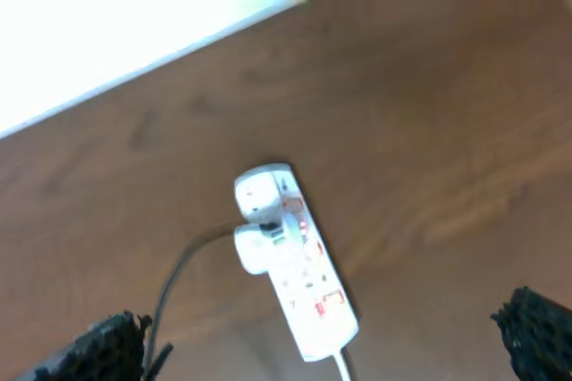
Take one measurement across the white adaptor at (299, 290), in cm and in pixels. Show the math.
Real size ≈ 21.4 cm
Edges: (247, 172), (328, 355)
Size in pixels = sqrt((328 - 247)^2 + (355 - 172)^2) = 200 px
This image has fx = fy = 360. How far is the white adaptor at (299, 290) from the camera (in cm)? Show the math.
Depth = focal length * real size / size in pixels = 360 * 21.4 / 200 = 38.5 cm
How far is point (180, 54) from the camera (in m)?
0.487
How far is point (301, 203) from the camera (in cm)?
40.2
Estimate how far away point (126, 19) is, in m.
0.410
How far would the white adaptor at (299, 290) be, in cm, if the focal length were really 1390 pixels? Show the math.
Depth = focal length * real size / size in pixels = 1390 * 21.4 / 200 = 148.7 cm
